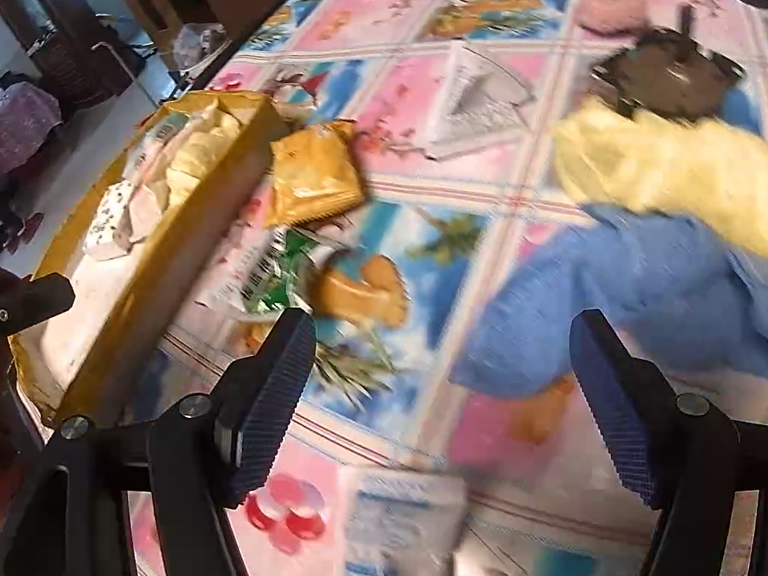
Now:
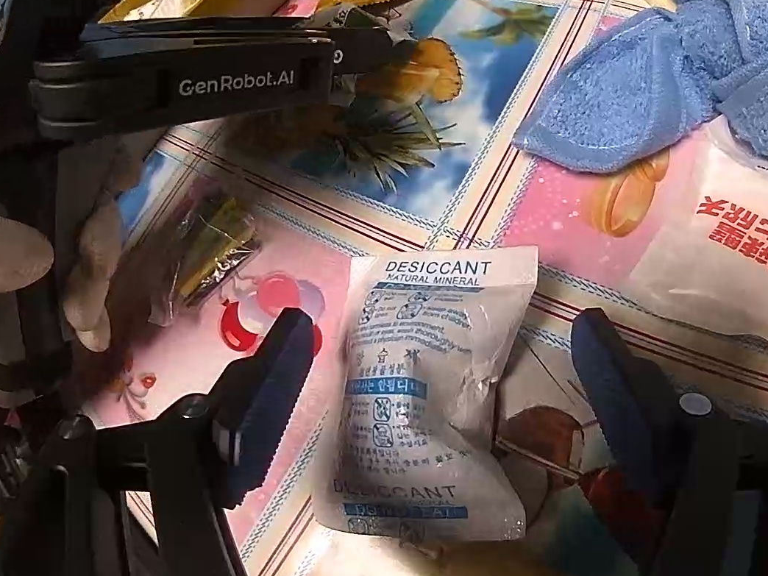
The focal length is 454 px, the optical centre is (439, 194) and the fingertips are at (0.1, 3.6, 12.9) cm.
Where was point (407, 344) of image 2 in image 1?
[381, 548]
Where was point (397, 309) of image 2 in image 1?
[373, 518]
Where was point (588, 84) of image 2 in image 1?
[513, 311]
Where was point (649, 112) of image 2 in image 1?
[562, 341]
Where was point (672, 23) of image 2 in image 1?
[584, 246]
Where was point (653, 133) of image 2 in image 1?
[564, 360]
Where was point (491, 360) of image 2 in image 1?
[440, 549]
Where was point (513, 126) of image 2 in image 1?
[451, 352]
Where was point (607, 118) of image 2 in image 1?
[527, 345]
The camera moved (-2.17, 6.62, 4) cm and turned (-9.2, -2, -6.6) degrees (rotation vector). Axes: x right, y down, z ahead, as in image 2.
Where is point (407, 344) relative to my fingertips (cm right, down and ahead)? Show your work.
Match in image 1: (381, 548)
Lens distortion: too large to triangulate
Depth by eye ≈ 10.5 cm
Right of the camera = (x − centre x) × depth ÷ focal length = (407 − 439) × 10.5 ÷ 454 = -0.7 cm
Down from the camera = (y − centre y) × depth ÷ focal length = (344 − 194) × 10.5 ÷ 454 = 3.5 cm
Offset = (right, down, depth) − fingertips = (-0.7, 3.5, 10.5) − (0.1, 3.6, 12.9) = (-0.8, -0.1, -2.4) cm
Would the fingertips close on that exact spot? yes
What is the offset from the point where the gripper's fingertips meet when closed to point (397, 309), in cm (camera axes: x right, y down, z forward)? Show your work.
Match in image 1: (373, 518)
Lens distortion: too large to triangulate
Depth by eye ≈ 11.8 cm
Right of the camera = (x − centre x) × depth ÷ focal length = (397 − 439) × 11.8 ÷ 454 = -1.1 cm
Down from the camera = (y − centre y) × depth ÷ focal length = (309 − 194) × 11.8 ÷ 454 = 3.0 cm
Offset = (right, down, depth) − fingertips = (-1.1, 3.0, 11.8) − (0.1, 3.6, 12.9) = (-1.2, -0.6, -1.1) cm
Would the fingertips close on that exact spot? yes
